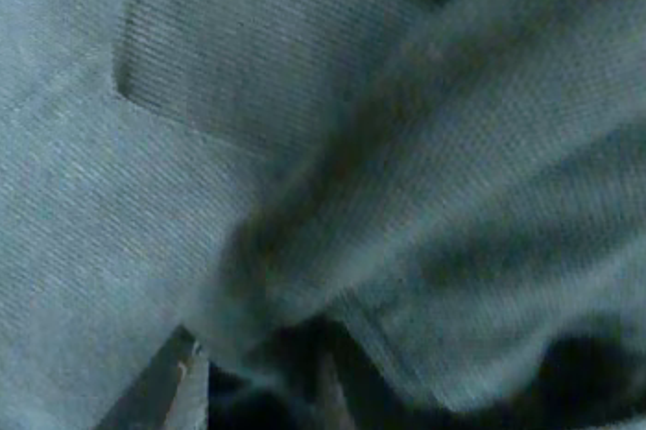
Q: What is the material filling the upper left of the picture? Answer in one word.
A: Fabric
Q: Is the point near column 414, row 83 left or right of the robot hand?
A: Right
Q: How far forward of the tool tip is the point near column 414, row 83, along the tool axis?
A: 1.3 cm
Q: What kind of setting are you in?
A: The view is too close to the fabric to tell what the wider setting is.
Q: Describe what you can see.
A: A close, blurry view of blue-grey, finely ribbed fabric fills most of the picture, with a large fold running diagonally across it. A flap or patch with a stitched-looking edge is near the top, and there are dark gaps along the bottom. What look like parts of a gripper show at the bottom left and bottom centre.
